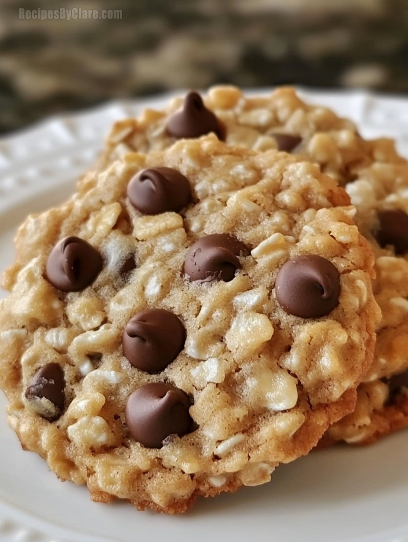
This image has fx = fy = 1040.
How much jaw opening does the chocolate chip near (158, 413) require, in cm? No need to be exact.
My estimate is 1 cm.
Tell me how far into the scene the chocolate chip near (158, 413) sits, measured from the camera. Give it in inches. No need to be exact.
I'd estimate 7 in.
